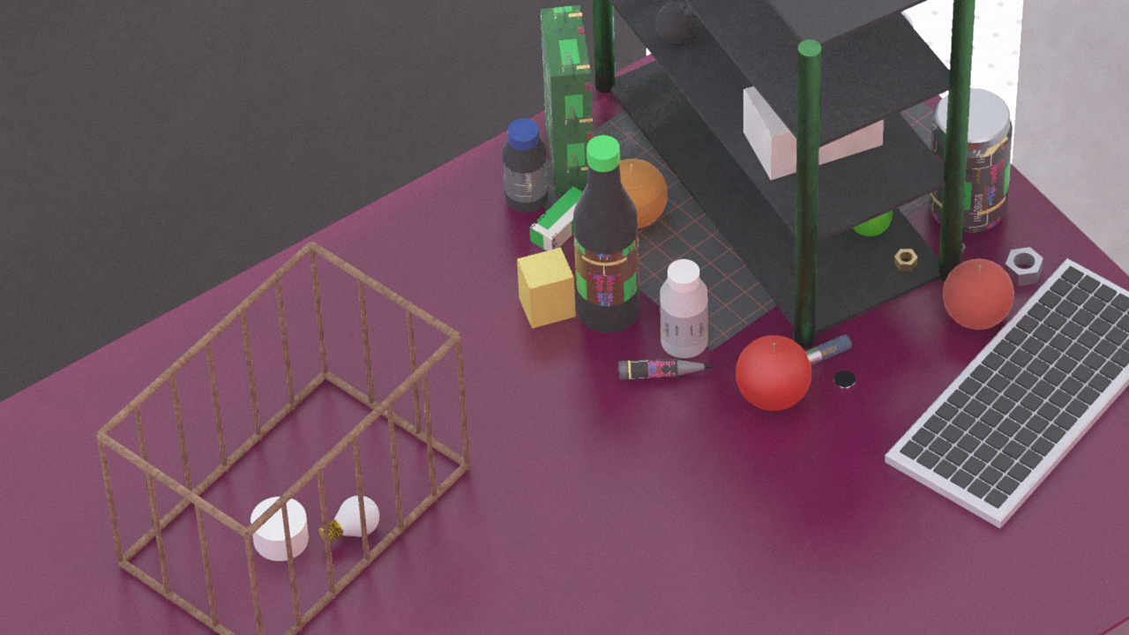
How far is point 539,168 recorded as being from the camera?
444.5 centimetres

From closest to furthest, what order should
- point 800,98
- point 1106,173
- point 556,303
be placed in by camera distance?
point 800,98 → point 556,303 → point 1106,173

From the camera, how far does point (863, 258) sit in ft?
14.534

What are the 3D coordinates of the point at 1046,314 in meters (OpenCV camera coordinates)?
(0.459, -0.003, 4.364)

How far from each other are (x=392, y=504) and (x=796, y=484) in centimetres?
37.6

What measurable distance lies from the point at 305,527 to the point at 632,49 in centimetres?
109.6

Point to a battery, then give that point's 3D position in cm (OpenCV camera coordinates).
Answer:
(828,349), at (25.0, 3.1, 434.8)

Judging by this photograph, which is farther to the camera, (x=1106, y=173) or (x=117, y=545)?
(x=1106, y=173)

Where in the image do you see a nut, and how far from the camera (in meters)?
[906, 255], 4.425 meters

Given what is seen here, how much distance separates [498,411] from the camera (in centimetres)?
432.8

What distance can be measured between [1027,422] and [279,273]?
0.712 metres

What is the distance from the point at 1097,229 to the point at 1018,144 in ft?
0.467

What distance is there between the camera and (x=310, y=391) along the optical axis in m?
4.342

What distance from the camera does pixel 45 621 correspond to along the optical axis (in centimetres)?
418.5

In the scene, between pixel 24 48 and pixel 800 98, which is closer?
pixel 800 98

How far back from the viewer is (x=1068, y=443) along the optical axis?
4.267 meters

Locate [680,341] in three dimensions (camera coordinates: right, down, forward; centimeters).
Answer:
(11.0, 2.3, 434.4)

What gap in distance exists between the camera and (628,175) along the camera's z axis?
4.429m

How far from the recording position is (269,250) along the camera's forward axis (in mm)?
4978
